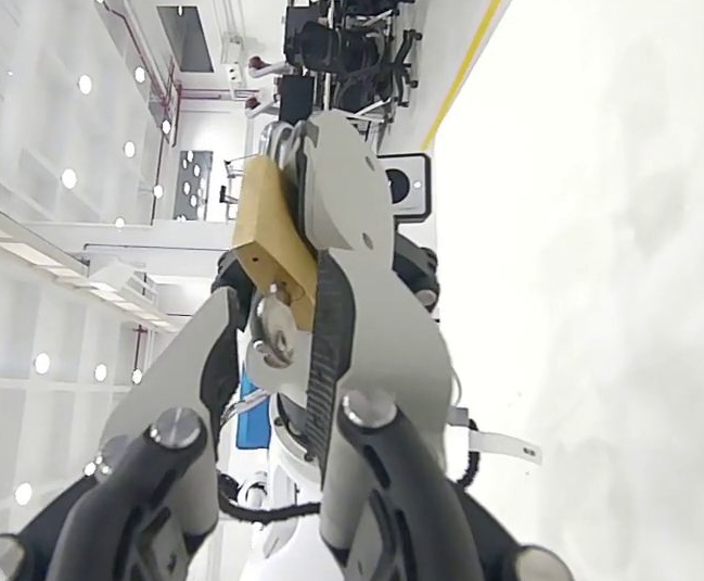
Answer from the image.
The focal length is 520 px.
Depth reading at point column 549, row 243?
Looks like 385 millimeters.

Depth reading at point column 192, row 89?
Looks like 5761 millimeters.

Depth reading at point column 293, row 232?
Looks like 146 millimeters.

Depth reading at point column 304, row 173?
Looks like 146 millimeters.

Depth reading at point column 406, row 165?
Looks like 264 millimeters.

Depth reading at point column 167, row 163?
Looks like 5844 millimeters.

